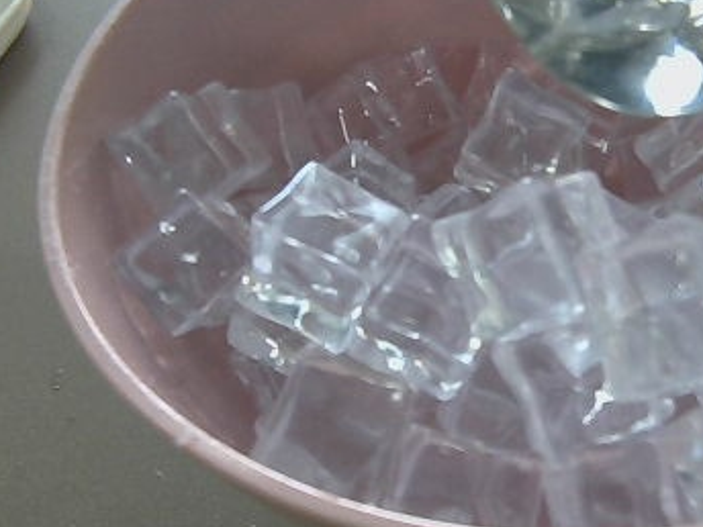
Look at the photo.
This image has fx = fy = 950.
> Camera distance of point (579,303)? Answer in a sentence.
The z-distance from the camera to point (579,303) is 16 centimeters.
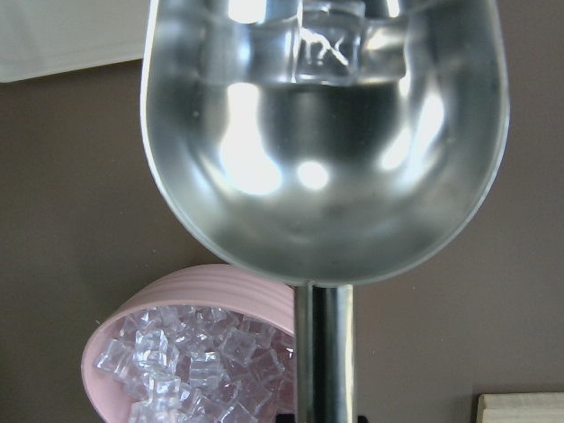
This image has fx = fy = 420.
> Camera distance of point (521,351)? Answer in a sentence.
The z-distance from the camera to point (521,351) is 37 centimeters.
